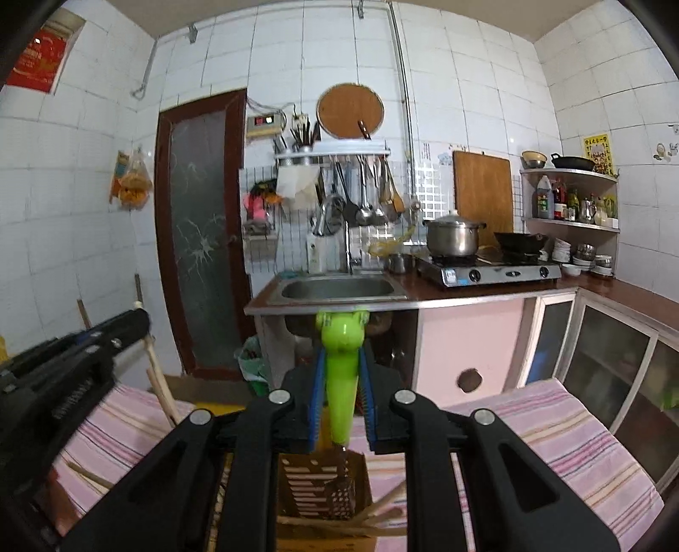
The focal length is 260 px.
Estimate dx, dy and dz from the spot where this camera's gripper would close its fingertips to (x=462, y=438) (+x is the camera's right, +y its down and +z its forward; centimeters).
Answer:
(3.5, 1.0, -6.9)

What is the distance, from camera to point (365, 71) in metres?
1.19

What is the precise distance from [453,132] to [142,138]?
204.4 centimetres

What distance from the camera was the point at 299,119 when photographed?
1233 mm

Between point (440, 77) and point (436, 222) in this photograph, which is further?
point (440, 77)

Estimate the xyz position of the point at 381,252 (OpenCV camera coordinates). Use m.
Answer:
(0.215, -0.142, 1.370)

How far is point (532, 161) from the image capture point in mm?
1235

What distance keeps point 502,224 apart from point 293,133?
1347mm

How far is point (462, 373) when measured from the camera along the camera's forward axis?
3.400 feet

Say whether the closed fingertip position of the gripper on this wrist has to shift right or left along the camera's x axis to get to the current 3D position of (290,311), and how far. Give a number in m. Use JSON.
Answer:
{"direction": "left", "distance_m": 0.173}

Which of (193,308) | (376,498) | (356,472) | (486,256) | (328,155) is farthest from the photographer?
(193,308)

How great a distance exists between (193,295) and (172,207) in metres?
0.59

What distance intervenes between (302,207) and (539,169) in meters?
1.49

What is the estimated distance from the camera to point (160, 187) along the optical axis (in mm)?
1317

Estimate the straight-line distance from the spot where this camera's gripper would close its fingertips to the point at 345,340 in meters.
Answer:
0.02

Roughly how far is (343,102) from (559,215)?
1490mm

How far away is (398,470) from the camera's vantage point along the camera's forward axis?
24.6 cm

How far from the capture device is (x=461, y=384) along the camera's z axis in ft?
3.44

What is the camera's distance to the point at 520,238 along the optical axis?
1039mm

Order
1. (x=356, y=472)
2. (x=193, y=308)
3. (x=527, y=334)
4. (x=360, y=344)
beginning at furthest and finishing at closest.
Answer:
(x=193, y=308) → (x=527, y=334) → (x=356, y=472) → (x=360, y=344)

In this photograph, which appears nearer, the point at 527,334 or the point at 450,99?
the point at 527,334

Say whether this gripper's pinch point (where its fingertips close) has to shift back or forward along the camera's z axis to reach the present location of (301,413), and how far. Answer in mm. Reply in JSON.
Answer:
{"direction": "back", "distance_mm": 57}

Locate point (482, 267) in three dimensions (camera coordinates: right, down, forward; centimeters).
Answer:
(58.3, -4.8, 96.5)

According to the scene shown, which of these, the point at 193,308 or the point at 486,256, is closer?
the point at 486,256

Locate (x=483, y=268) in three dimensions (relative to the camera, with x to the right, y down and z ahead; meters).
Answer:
(0.584, -0.044, 0.961)

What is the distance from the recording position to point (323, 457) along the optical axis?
163 millimetres

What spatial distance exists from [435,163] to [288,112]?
0.89 meters
